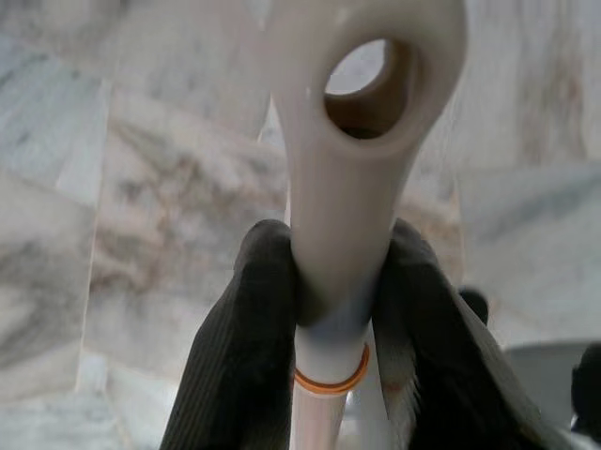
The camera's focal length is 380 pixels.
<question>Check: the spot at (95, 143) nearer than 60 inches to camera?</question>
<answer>Yes</answer>
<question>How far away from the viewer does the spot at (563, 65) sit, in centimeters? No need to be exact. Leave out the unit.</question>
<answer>70</answer>
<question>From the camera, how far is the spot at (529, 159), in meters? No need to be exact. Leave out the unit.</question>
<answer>0.69</answer>
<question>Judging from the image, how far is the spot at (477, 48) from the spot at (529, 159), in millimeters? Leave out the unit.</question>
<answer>223</answer>
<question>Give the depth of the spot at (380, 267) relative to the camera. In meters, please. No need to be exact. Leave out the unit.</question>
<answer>0.08</answer>
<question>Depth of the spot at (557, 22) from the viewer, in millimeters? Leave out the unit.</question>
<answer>703</answer>
